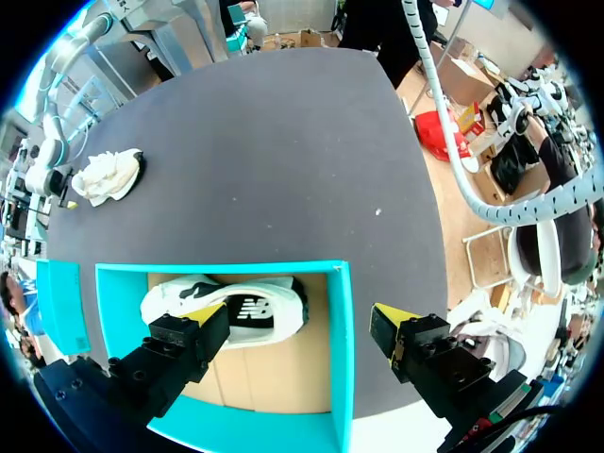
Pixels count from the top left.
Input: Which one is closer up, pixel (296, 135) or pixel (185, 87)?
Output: pixel (296, 135)
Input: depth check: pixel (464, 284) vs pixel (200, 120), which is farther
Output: pixel (464, 284)
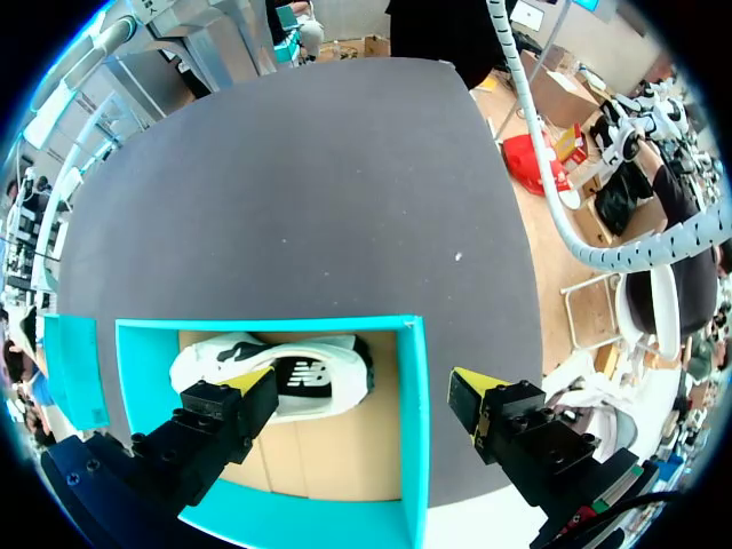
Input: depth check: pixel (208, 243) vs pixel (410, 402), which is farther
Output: pixel (208, 243)
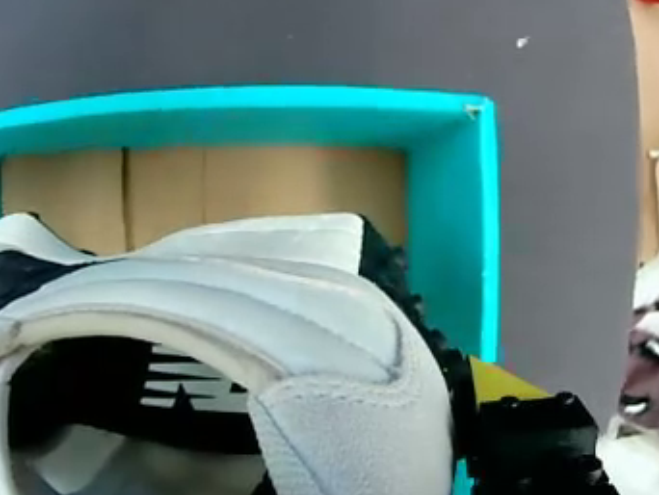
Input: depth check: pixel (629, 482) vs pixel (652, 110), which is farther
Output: pixel (652, 110)
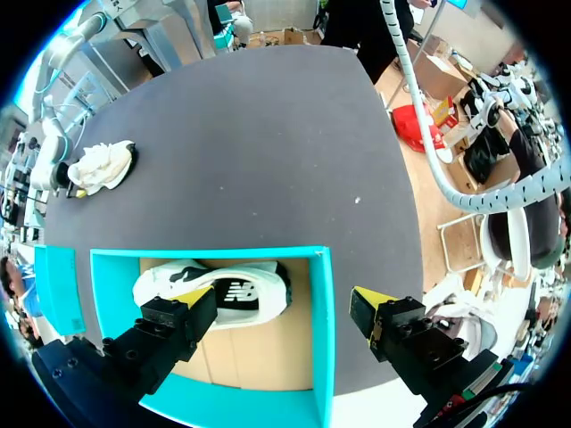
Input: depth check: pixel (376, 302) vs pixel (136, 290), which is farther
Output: pixel (136, 290)
